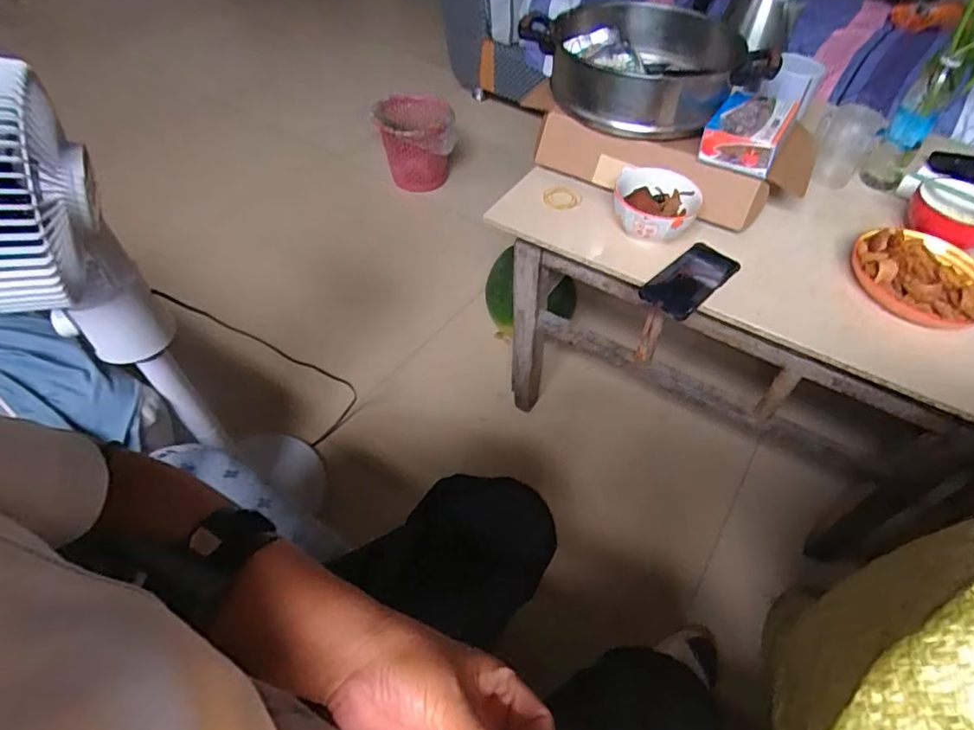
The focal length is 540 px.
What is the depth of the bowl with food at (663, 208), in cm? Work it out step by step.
Edge pixels: (613, 203), (702, 202)
Real size ≈ 13.6 cm
Apparent size = √((702 - 613)² + (203 - 202)²) = 89 px
Depth = focal length · real size / apparent size = 540 · 13.6 / 89 = 82.5 cm
